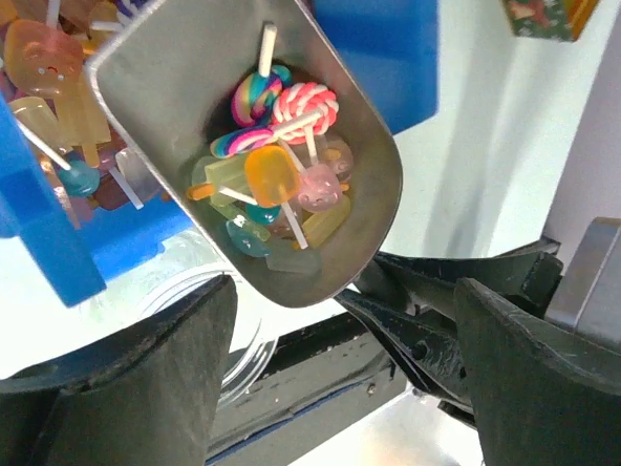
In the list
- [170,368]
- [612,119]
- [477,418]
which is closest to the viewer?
[170,368]

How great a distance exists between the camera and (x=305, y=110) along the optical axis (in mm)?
164

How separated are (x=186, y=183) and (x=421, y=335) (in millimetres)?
121

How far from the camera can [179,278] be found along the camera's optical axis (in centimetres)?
27.6

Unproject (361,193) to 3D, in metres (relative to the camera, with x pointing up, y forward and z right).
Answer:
(0.018, 0.208, 0.024)

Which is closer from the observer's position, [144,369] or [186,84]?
[144,369]

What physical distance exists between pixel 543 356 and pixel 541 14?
1.226ft

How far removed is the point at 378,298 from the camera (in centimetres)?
24.3

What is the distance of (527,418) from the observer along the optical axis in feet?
0.285

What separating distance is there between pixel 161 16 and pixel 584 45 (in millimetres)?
564

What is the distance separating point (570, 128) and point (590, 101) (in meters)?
0.112

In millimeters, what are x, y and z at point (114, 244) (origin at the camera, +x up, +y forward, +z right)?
(-4, 185, -77)

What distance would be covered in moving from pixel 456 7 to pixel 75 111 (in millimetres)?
295

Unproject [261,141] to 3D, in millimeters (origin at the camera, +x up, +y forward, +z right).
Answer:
(32, 162, -17)

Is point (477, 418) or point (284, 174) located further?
point (284, 174)

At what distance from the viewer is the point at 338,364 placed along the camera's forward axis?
0.418m

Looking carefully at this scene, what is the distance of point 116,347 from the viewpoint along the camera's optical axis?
3.58 inches

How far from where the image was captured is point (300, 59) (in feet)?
0.520

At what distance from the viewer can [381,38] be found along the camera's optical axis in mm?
180

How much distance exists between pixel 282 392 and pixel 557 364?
329mm

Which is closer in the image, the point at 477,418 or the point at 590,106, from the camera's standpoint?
the point at 477,418

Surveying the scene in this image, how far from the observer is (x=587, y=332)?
10.8cm

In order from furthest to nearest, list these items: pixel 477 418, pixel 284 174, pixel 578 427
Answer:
pixel 284 174 > pixel 477 418 > pixel 578 427
